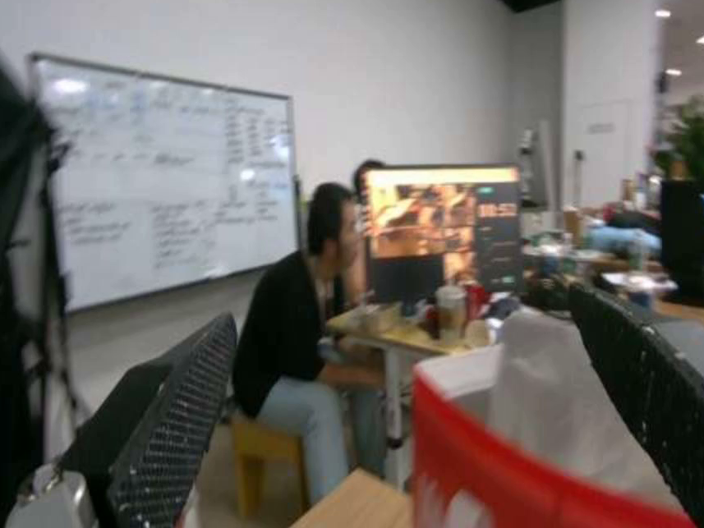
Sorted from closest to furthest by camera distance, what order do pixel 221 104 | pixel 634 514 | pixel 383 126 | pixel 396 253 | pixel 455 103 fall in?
pixel 634 514, pixel 396 253, pixel 221 104, pixel 383 126, pixel 455 103

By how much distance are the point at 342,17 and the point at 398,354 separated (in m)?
2.636

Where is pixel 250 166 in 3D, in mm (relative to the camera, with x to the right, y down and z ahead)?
(-648, -471, 2604)

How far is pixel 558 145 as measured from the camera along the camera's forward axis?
5.517 metres

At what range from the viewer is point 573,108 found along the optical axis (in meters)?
5.137

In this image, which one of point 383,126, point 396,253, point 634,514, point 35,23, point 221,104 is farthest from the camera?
point 383,126

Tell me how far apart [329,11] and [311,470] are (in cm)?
268.7

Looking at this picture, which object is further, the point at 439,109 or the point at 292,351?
the point at 439,109

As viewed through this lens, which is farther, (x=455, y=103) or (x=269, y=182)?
(x=455, y=103)

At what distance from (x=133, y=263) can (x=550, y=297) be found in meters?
2.028

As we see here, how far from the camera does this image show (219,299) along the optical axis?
262.6 cm

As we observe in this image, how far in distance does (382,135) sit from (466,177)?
7.917 ft

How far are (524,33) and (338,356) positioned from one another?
17.914 ft

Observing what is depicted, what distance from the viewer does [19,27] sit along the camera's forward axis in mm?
1837

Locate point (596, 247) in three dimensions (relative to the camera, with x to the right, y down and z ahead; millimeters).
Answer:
(1444, -72, 2285)

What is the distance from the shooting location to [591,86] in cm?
498.6

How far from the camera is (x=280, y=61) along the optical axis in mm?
2875

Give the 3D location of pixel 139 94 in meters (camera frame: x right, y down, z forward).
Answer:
(-1.104, -0.659, 2.112)

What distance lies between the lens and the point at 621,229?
88.56 inches

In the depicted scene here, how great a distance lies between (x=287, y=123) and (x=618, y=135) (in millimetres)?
4320

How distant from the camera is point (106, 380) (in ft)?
7.116

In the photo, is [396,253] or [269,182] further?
[269,182]

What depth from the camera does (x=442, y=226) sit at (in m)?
1.392
